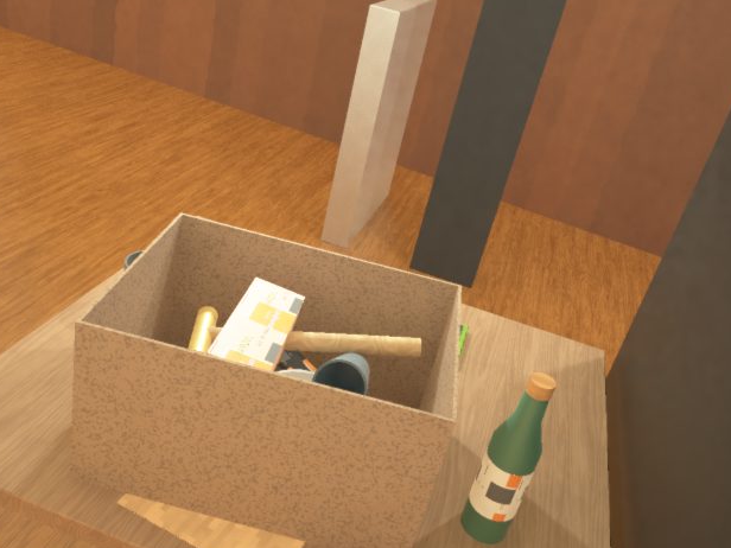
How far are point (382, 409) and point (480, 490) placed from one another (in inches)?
8.65

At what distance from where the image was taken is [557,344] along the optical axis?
136.1cm

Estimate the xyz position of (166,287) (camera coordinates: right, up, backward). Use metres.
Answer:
(-0.278, -0.019, -1.017)

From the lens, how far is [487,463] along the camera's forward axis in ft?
2.824

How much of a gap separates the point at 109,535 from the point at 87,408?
14.0cm

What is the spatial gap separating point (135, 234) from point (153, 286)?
6.477ft

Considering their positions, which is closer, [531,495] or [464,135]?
[531,495]

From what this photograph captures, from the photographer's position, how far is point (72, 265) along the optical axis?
2.536m

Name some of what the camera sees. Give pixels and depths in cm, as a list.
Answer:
- hammer (311,339): 93.4 cm
- bottle (508,465): 83.7 cm

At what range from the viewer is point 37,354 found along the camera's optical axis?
1.020m

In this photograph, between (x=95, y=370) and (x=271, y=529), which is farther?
(x=271, y=529)

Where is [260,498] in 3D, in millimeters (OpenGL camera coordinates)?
(-118, -252, -815)

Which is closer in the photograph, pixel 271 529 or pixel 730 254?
pixel 271 529

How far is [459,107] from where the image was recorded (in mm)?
2744

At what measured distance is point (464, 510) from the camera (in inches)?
35.81

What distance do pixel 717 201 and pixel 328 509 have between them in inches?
28.32

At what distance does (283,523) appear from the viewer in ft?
2.715

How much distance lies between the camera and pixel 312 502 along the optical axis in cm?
80.7
